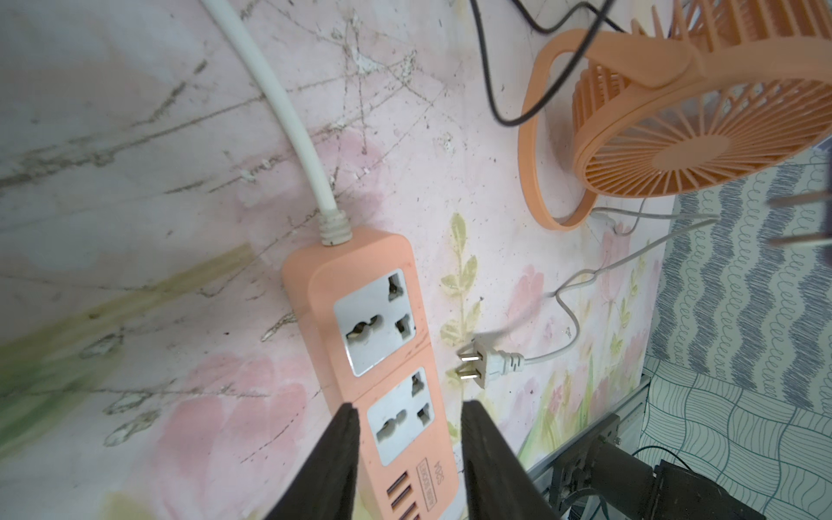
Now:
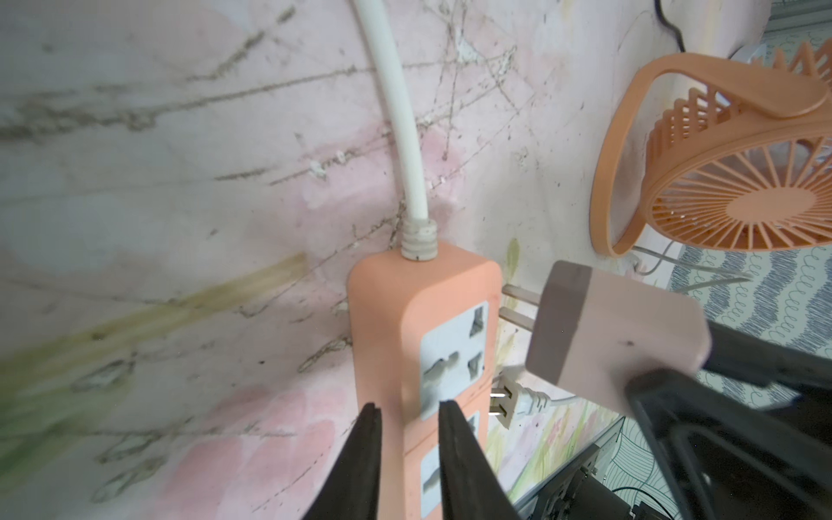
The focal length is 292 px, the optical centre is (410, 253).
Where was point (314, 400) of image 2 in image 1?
[280, 365]
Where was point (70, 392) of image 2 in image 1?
[79, 359]
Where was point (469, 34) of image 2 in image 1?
[365, 50]
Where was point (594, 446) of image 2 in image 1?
[614, 416]
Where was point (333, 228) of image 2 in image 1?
[270, 220]
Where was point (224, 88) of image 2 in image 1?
[161, 127]
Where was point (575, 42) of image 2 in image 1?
[479, 35]
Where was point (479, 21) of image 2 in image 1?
[373, 37]
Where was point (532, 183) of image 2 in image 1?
[463, 163]
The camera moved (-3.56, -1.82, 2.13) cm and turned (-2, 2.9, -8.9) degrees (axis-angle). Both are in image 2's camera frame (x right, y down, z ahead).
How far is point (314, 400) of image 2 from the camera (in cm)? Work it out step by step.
Same point in image 1: (280, 365)
Lens distortion: small, but non-square pixels can throw off triangulation
Depth ≈ 10.8 cm
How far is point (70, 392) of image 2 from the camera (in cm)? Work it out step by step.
Same point in image 1: (79, 359)
Lens distortion: small
With the camera's turn undone = (79, 359) rotated by (2, -2.9, 8.9) degrees = (34, 298)
Disparity in y = 298 - 392 = -94 px
Pixels from centre = 298 - 253 = 45 px
Depth = (focal length * move down - pixels from centre * move ahead) / disparity = (292 * (-1.82) - 45 * 2.13) / (-94) = (-531.44 - 95.85) / (-94) = -627.29 / (-94) = 6.7 cm
